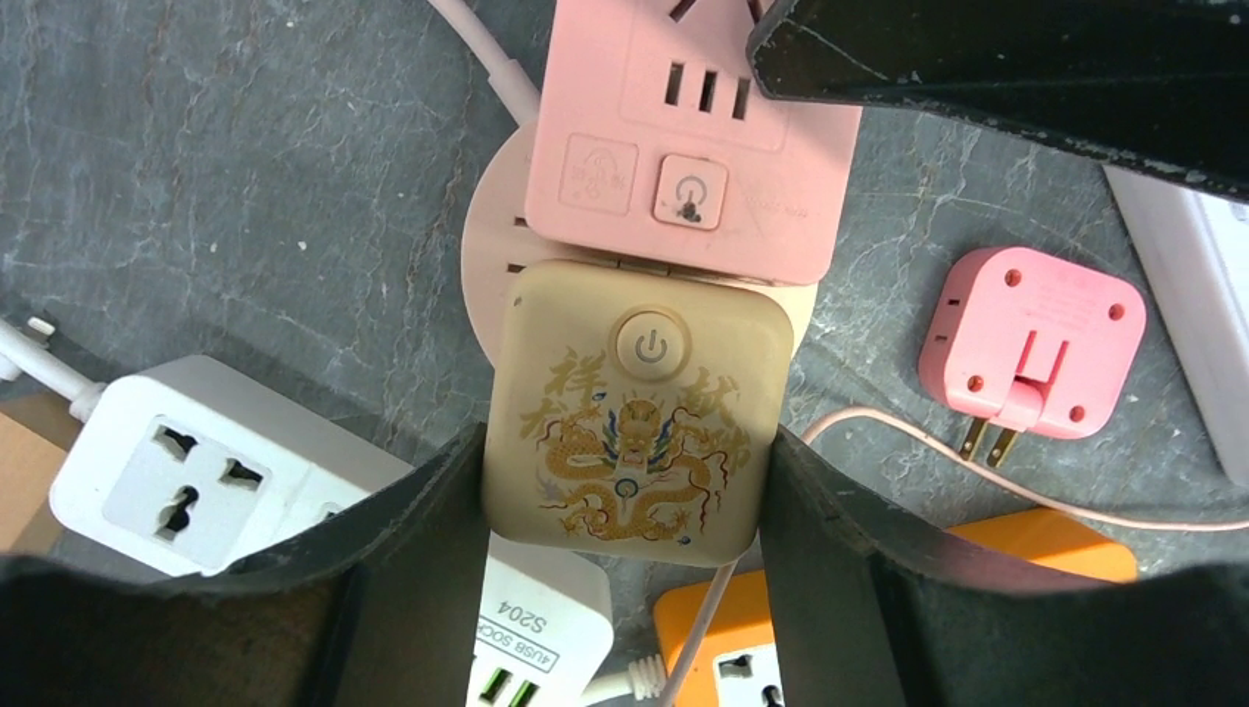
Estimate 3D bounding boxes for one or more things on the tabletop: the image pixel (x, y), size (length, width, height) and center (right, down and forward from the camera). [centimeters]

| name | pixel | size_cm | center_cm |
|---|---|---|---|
| pink plug adapter | [1019, 339] | [6.8, 6.7, 1.6] | [13.4, 0.2, 21.4] |

